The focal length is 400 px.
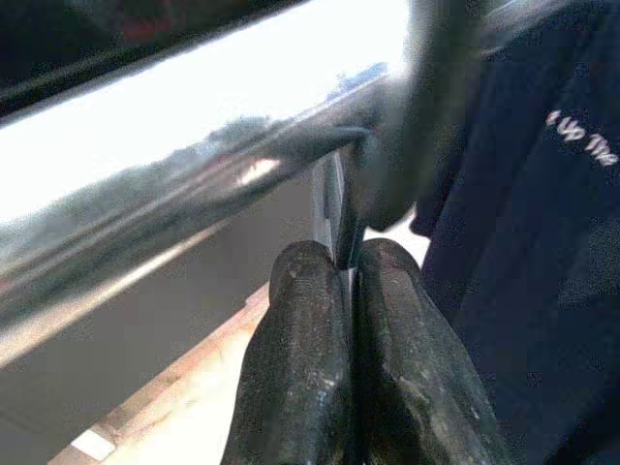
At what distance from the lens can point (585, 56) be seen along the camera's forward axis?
25.9 cm

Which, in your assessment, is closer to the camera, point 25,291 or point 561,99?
point 25,291

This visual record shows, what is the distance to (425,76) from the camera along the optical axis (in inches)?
2.87

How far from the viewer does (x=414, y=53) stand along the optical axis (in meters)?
0.071

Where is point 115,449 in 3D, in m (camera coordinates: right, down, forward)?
(-0.409, 0.448, 0.803)

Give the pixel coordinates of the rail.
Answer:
(195, 175)

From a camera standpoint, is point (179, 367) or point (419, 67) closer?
point (419, 67)

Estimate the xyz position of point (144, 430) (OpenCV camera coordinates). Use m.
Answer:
(-0.359, 0.419, 0.825)

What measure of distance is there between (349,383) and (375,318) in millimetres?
12

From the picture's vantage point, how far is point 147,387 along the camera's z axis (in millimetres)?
890

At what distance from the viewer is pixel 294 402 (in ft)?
0.174

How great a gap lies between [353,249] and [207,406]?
0.884 metres

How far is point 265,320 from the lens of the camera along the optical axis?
6.8 cm

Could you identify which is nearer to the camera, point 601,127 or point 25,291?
point 25,291

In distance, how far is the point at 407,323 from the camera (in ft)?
0.207

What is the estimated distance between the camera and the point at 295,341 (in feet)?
0.197

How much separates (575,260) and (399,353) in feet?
1.002

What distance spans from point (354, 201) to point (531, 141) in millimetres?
296
